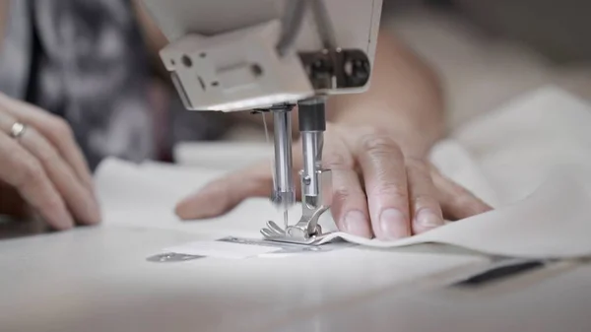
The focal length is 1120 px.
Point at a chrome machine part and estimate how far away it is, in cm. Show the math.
Location: (283, 160)
Opposite edges: (282, 107), (284, 211)
Span in the image = sqrt((284 - 282)^2 + (211 - 107)^2) = 104 px
Real span: about 3.9 cm
Depth = focal length * real span / span in the image = 1120 * 3.9 / 104 = 42.0 cm
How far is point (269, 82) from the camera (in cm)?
38.3
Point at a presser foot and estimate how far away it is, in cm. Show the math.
Location: (307, 216)
Opposite edges: (285, 241), (331, 177)
Span in the image = sqrt((331 - 285)^2 + (241 - 177)^2) = 79 px
Real span: about 3.0 cm
Depth = focal length * real span / span in the image = 1120 * 3.0 / 79 = 42.5 cm
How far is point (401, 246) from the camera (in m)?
0.42
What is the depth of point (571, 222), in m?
0.42
